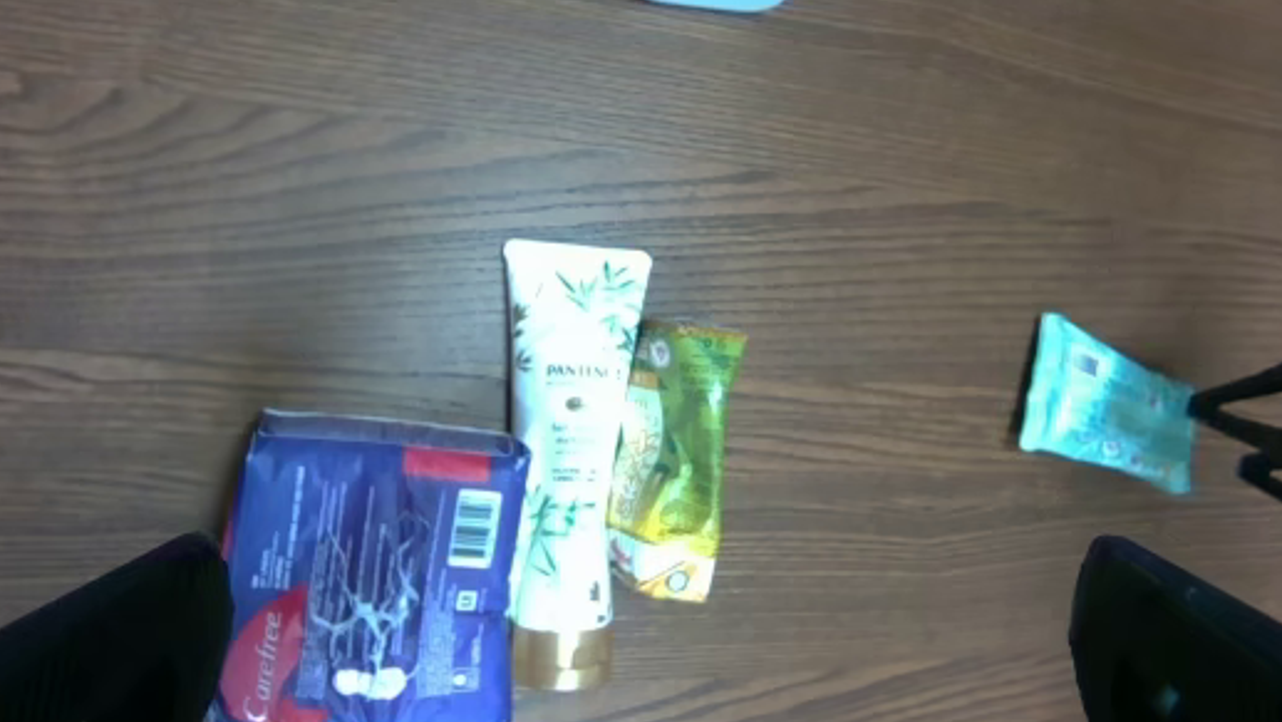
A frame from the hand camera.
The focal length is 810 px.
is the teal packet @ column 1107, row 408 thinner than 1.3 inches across No
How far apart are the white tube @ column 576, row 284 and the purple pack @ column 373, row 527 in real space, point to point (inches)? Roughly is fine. Approx. 6 inches
